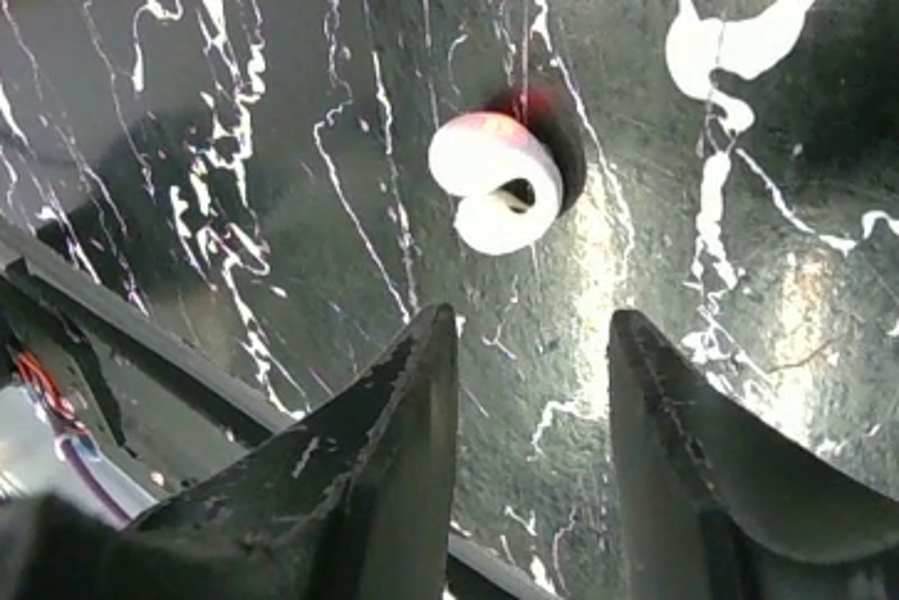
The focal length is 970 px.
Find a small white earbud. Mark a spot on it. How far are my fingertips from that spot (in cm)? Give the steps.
Where the fingertips would meet: pixel (525, 320), depth ≈ 14.9 cm
Small white earbud: pixel (486, 157), depth ≈ 17.0 cm
Forward = object depth − fingertip depth = 17.0 − 14.9 = 2.1 cm
Right of the fingertips ≈ -0.7 cm
Down from the fingertips ≈ -2.6 cm
Straight-line distance = √(forward² + right² + down²) = √(2.1² + (-0.7)² + (-2.6)²) = 3.4 cm
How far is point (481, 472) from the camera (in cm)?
25.7
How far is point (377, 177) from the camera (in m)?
0.215
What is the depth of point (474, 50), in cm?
17.3
